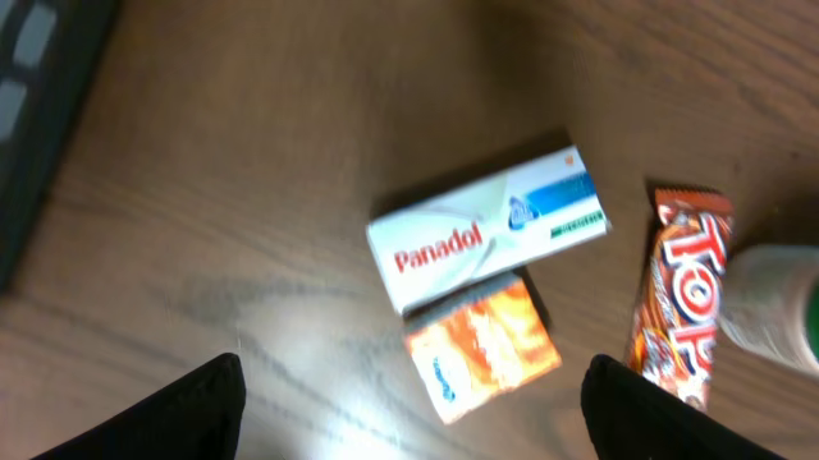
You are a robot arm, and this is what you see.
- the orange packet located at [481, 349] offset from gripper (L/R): Right 37 millimeters
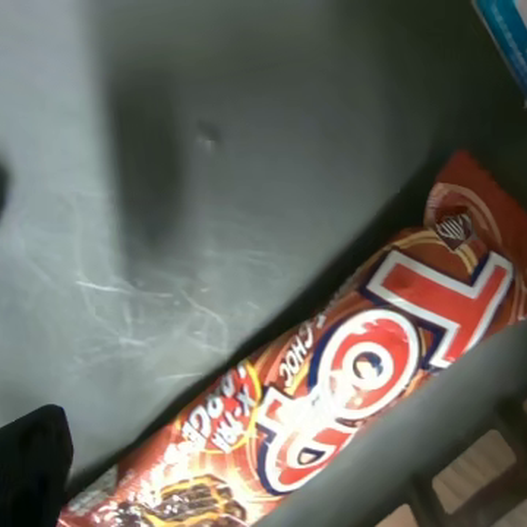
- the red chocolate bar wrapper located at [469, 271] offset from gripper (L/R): Right 44 millimeters
